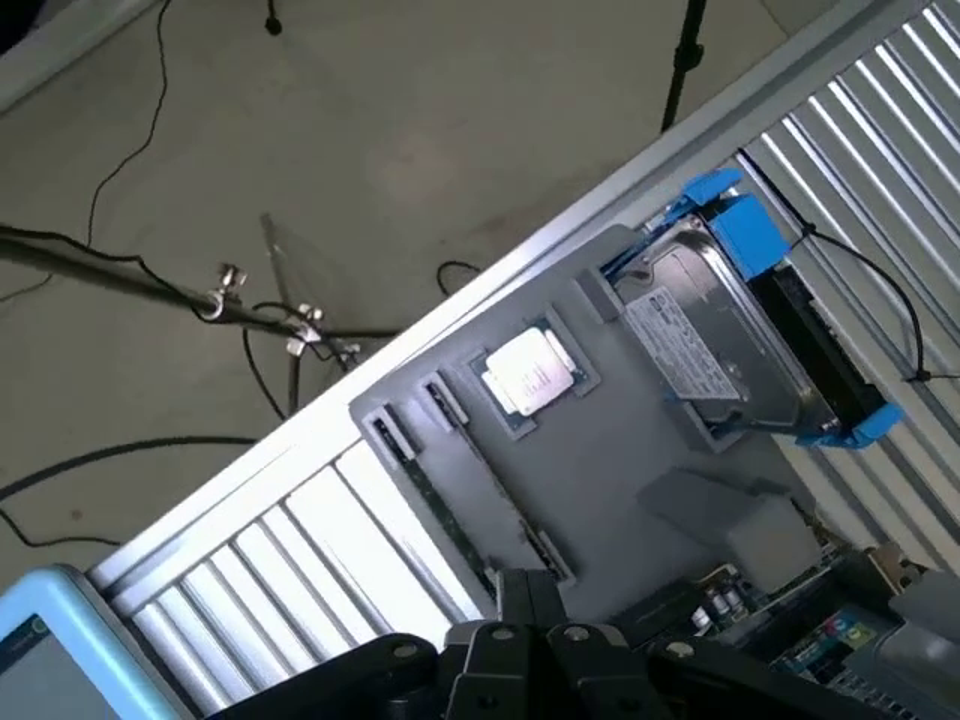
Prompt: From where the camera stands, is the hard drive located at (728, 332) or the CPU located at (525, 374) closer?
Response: That would be the hard drive.

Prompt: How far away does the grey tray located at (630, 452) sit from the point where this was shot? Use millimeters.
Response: About 359 millimeters.

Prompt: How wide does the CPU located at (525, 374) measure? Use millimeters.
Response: Roughly 51 millimeters.

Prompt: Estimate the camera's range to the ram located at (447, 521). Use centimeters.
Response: Roughly 34.3 centimeters.

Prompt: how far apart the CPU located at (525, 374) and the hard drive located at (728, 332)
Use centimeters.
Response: Approximately 13.3 centimeters.

